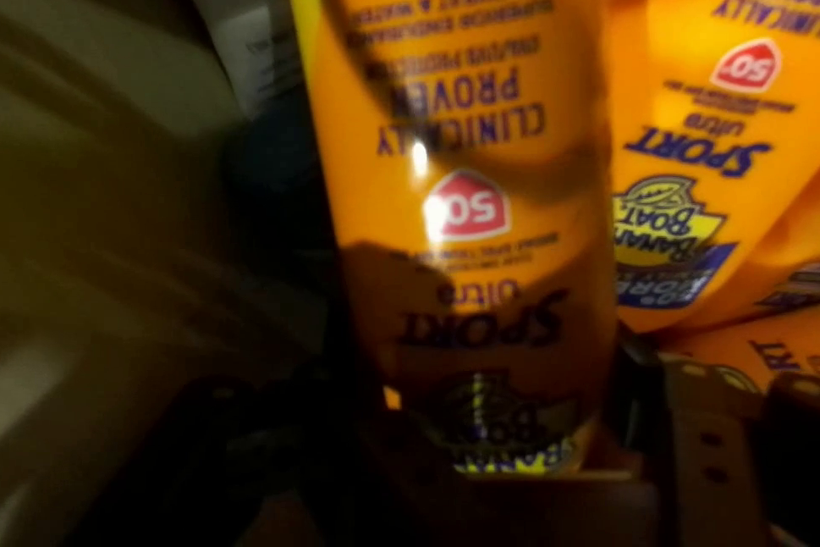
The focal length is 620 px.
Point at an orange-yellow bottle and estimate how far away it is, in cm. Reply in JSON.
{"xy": [447, 23], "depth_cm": 9.4}
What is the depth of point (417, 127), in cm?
10.1
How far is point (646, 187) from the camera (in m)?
0.142
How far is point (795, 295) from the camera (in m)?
0.179
